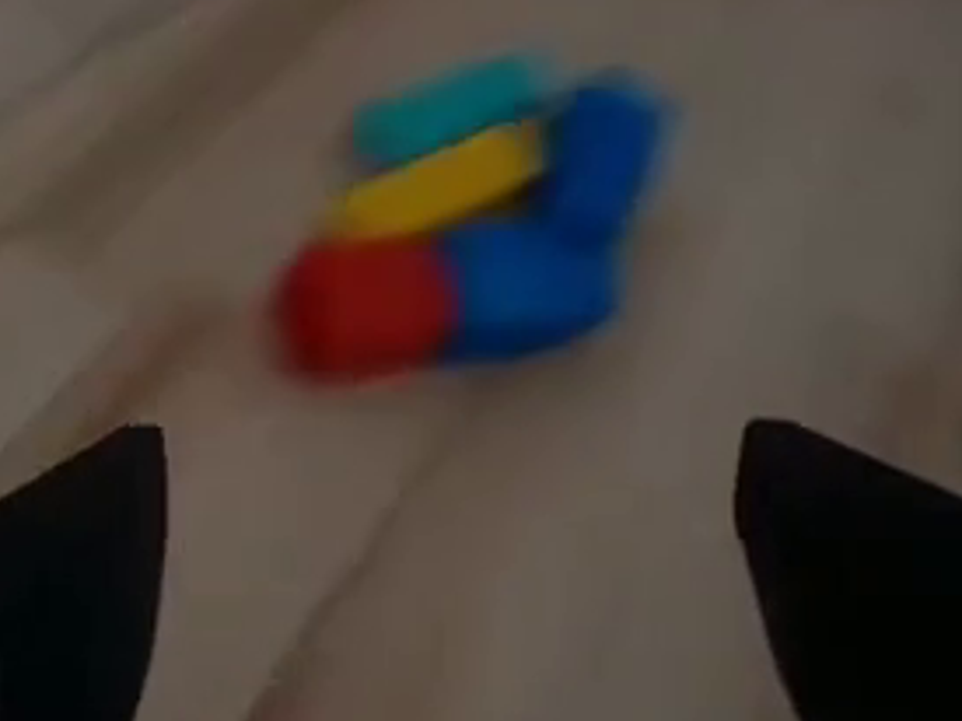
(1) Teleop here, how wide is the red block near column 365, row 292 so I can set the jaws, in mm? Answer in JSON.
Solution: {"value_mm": 51}
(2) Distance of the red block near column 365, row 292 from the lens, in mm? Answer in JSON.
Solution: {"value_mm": 323}
